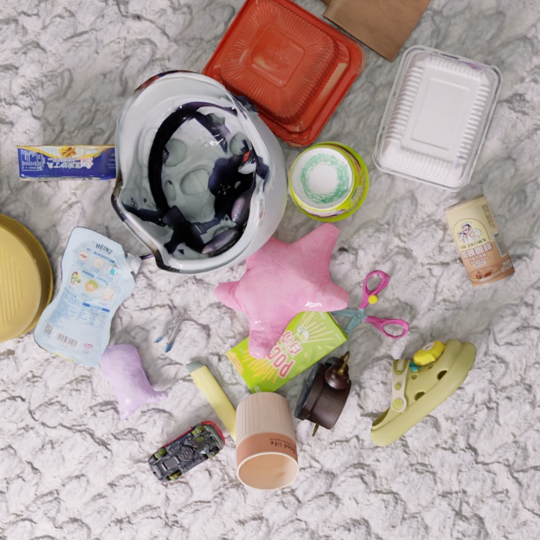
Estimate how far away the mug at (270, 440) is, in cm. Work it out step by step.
Edges: (263, 392), (269, 490)
Physical span ≈ 13.6 cm
Span in the image = √((269 - 263)² + (490 - 392)²) = 98 px
Focal length ≈ 690 px
Depth = focal length × physical span / span in the image = 690 × 13.6 / 98 = 95.8 cm
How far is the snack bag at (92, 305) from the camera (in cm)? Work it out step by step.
Edges: (110, 239), (65, 358)
Physical span ≈ 18.3 cm
Span in the image = √((110 - 65)² + (358 - 239)²) = 127 px
Depth = focal length × physical span / span in the image = 690 × 18.3 / 127 = 99.4 cm
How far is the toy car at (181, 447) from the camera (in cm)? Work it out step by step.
Edges: (152, 471), (221, 430)
Physical span ≈ 11.6 cm
Span in the image = √((221 - 152)² + (471 - 430)²) = 80 px
Depth = focal length × physical span / span in the image = 690 × 11.6 / 80 = 100.0 cm
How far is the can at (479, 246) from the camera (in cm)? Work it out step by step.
Edges: (462, 201), (495, 282)
Physical span ≈ 11.5 cm
Span in the image = √((495 - 462)² + (282 - 201)²) = 87 px
Depth = focal length × physical span / span in the image = 690 × 11.5 / 87 = 91.2 cm
